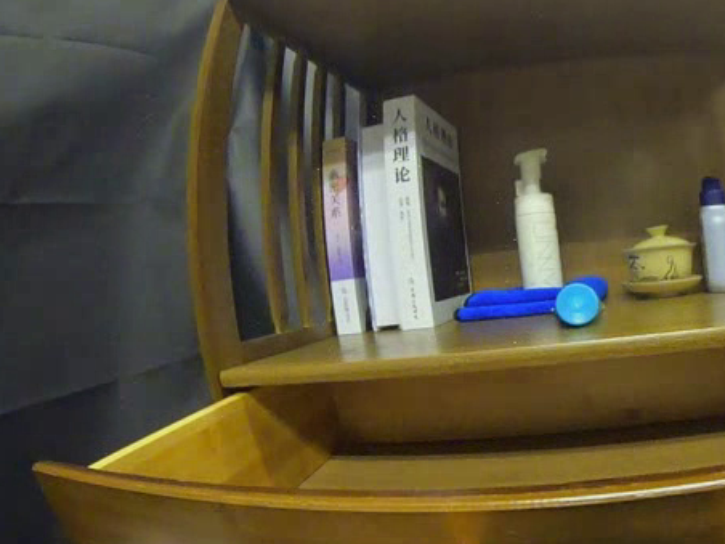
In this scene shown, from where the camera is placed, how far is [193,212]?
0.41 m

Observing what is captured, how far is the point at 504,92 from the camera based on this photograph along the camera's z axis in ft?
2.14

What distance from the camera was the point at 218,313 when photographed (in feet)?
1.38

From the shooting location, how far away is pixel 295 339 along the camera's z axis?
51.4 cm

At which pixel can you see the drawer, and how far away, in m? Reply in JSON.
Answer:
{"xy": [599, 512], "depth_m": 0.114}

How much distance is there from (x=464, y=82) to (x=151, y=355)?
0.82 m

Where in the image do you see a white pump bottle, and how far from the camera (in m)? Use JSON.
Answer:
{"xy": [536, 220], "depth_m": 0.532}

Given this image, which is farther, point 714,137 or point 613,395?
point 714,137

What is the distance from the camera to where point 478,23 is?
20.50 inches

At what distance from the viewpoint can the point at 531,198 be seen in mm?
536

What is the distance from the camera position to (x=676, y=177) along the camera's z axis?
55.9 centimetres

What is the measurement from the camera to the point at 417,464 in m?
0.42

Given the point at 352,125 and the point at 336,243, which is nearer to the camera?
the point at 336,243

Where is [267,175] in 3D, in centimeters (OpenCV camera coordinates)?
(-9.9, -10.4, 50.0)

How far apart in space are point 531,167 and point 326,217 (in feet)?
0.75

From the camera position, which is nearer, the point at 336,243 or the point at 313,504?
the point at 313,504

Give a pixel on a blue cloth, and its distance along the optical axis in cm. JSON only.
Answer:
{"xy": [515, 300], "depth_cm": 49.8}

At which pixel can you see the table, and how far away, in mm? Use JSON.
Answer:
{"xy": [583, 339], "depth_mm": 295}

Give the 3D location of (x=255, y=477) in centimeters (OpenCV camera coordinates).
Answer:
(-9.7, 17.3, 38.3)

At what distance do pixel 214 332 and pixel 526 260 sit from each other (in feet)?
1.08

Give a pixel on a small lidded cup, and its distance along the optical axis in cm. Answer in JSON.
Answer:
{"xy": [661, 259], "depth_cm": 46.1}

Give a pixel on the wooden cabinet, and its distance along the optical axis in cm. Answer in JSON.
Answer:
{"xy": [583, 31], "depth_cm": 52.2}

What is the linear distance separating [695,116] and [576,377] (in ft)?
1.41
